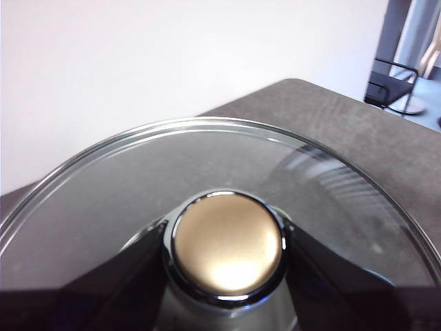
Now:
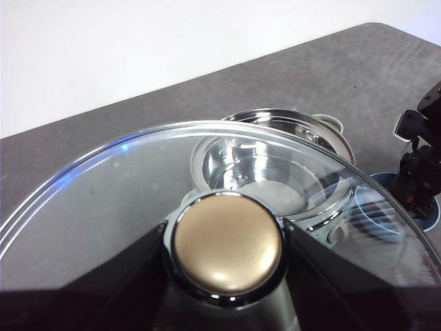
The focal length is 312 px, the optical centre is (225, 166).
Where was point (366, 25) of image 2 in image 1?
[284, 81]
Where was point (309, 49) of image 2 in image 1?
[234, 111]
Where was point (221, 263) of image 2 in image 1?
moved
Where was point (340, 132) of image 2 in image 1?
hidden
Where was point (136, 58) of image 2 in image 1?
[28, 141]
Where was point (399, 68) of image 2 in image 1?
[325, 126]
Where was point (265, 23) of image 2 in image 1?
[184, 88]
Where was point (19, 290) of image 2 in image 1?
on the gripper
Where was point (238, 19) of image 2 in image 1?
[153, 87]
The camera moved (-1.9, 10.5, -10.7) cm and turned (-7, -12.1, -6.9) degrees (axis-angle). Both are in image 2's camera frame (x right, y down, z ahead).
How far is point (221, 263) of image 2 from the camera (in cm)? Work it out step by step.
Match in image 1: it moved, so can't triangulate
Depth ≈ 9.0 cm
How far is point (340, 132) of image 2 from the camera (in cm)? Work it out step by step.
Match in image 1: hidden, so can't triangulate
Depth ≈ 50.6 cm
